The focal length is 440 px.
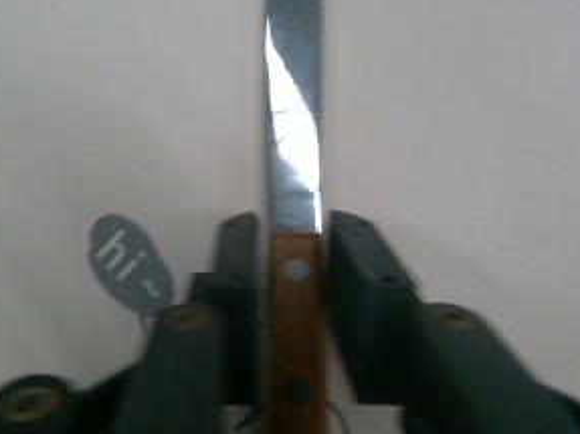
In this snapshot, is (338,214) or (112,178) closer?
(338,214)

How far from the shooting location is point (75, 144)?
12.5cm

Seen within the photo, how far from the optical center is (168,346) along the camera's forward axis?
6.2 cm

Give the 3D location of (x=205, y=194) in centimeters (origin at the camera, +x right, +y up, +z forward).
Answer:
(-2.4, 0.6, 12.0)

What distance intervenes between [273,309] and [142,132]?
0.068 metres

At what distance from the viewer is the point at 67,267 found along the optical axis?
0.119 metres

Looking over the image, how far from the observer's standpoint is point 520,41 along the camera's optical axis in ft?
0.403

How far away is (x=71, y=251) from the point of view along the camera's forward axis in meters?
0.120

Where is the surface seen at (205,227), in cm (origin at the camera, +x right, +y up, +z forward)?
(-2.3, -0.3, 11.9)

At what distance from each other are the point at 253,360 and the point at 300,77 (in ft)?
0.263

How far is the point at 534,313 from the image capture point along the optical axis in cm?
11.2

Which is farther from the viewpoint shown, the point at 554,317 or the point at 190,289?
the point at 554,317

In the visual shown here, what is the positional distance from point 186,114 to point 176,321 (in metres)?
0.074

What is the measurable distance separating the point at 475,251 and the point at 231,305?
0.230 ft

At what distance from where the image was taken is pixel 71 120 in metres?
0.126

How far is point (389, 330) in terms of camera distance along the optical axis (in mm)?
75

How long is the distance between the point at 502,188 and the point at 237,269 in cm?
7.6

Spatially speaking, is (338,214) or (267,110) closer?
(338,214)

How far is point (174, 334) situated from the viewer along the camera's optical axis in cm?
6.5

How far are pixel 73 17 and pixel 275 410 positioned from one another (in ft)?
0.421

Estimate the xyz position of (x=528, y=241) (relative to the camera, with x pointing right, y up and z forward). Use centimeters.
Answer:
(5.9, -0.6, 11.5)
